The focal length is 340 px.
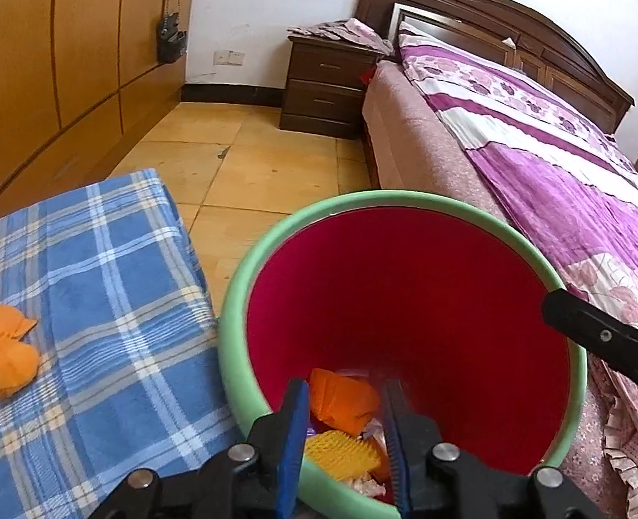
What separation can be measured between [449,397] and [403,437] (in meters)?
0.297

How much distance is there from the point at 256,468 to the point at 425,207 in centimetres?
24.2

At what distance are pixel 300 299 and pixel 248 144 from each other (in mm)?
1415

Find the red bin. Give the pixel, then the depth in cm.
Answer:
(410, 289), 31.9 cm

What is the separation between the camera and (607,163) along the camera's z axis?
114.0 centimetres

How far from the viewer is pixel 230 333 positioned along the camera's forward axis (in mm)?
162

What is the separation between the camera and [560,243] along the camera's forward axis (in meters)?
0.450

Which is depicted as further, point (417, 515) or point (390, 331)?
point (390, 331)

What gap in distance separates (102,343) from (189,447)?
84 mm

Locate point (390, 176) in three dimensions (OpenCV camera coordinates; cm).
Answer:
(22.0, -26.3, 104.6)

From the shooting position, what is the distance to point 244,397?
0.460ft

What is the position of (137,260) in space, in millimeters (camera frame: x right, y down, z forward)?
(-130, -2, 221)

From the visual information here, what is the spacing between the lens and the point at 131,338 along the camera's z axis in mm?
178

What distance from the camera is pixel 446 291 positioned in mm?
304

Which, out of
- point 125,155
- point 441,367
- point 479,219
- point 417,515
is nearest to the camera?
point 417,515

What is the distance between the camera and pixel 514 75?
1477 mm

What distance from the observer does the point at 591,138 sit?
53.51 inches

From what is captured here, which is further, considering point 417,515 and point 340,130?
point 340,130
